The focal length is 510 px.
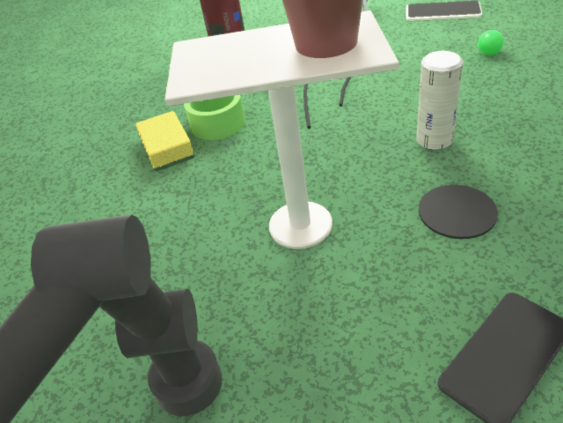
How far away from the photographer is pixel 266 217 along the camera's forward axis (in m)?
0.698

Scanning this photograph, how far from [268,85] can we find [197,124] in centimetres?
39.1

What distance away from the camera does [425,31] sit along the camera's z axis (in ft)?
3.379

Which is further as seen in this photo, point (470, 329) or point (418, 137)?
point (418, 137)

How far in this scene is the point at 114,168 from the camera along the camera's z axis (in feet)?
2.704

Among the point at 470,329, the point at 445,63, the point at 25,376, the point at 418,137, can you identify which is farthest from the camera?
the point at 418,137

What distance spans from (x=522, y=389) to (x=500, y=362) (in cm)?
3.0

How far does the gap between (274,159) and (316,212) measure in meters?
0.148

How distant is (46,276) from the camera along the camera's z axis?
1.020 feet

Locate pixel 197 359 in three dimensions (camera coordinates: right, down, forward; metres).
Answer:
(-0.081, 0.143, 0.494)

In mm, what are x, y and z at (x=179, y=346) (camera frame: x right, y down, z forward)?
(-86, 115, 434)

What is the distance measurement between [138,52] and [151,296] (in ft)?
2.893

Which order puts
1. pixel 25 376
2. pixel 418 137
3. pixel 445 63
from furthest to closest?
pixel 418 137
pixel 445 63
pixel 25 376

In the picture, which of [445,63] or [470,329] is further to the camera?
[445,63]

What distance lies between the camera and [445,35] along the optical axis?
1006mm

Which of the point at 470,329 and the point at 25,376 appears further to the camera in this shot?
the point at 470,329

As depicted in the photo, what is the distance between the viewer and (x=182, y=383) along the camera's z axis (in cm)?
48.9

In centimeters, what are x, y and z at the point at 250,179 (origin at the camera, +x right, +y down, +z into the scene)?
(-4.7, -4.8, 76.1)

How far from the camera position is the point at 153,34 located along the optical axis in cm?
118.8

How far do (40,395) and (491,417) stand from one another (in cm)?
45.3

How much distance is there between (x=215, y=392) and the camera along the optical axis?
50.8 centimetres

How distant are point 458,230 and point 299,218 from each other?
0.646 ft

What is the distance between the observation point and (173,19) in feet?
4.060
